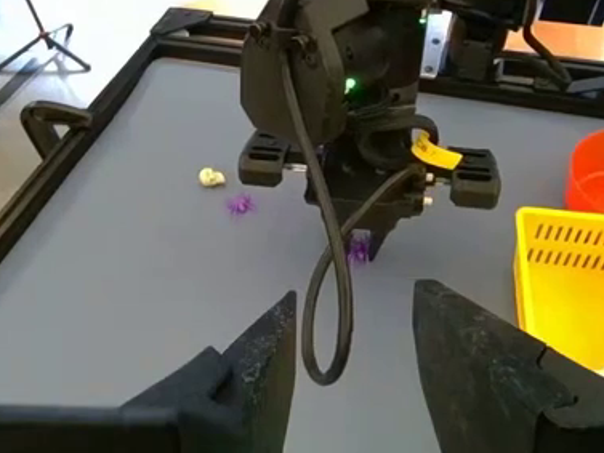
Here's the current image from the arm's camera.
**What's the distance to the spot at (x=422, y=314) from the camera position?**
around 9.7 cm

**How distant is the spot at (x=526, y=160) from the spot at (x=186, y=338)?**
around 34.6 cm

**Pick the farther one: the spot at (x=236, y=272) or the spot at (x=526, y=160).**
the spot at (x=526, y=160)

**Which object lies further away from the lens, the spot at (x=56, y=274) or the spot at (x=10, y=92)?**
the spot at (x=10, y=92)

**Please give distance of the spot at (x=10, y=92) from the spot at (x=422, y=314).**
around 232.7 cm

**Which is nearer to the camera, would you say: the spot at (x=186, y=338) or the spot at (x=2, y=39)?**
the spot at (x=186, y=338)

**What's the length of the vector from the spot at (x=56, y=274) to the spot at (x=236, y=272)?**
around 15.0 cm

